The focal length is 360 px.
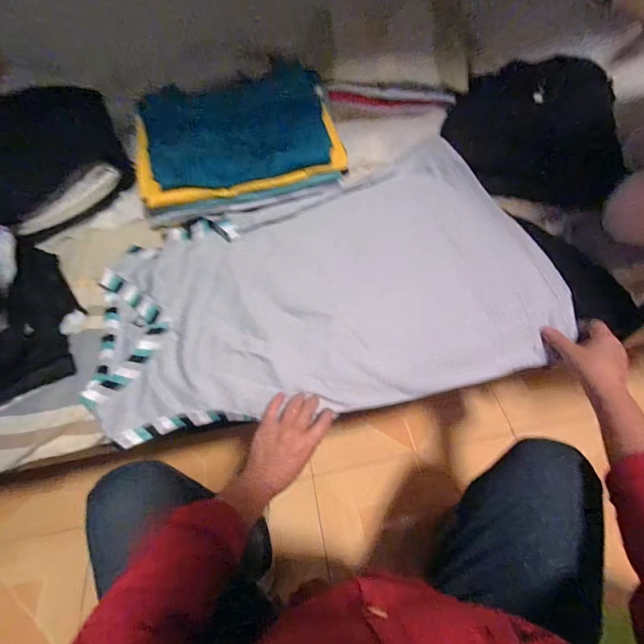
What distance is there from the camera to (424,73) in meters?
0.726

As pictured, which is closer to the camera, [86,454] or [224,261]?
[224,261]

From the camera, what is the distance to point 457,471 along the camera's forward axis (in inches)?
33.05

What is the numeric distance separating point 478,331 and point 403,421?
0.428 m

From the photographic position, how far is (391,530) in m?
0.796

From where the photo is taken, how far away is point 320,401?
0.515 meters

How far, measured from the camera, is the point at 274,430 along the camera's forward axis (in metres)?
0.472

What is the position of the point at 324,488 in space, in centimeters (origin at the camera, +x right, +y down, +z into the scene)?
(0.6, 38.3, 83.0)

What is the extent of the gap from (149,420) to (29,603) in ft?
2.208

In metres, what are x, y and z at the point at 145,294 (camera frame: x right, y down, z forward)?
(-0.272, -0.042, 0.557)

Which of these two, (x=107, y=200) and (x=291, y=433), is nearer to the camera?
(x=291, y=433)

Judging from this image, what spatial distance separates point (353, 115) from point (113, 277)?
22.65 inches

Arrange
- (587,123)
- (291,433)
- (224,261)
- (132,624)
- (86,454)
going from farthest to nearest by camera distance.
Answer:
(86,454) → (587,123) → (224,261) → (291,433) → (132,624)

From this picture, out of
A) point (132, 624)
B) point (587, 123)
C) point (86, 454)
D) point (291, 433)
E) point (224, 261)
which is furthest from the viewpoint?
point (86, 454)

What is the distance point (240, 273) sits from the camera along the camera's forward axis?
0.579 meters

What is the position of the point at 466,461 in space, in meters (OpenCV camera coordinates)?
(0.338, 0.327, 0.847)

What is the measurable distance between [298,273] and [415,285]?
0.607ft

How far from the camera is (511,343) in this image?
1.754ft

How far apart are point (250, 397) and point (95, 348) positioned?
0.822 ft

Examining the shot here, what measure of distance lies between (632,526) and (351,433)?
0.593m

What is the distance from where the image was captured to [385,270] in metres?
0.569

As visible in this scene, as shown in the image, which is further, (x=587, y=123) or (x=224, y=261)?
(x=587, y=123)

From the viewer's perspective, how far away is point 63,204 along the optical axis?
0.624 metres
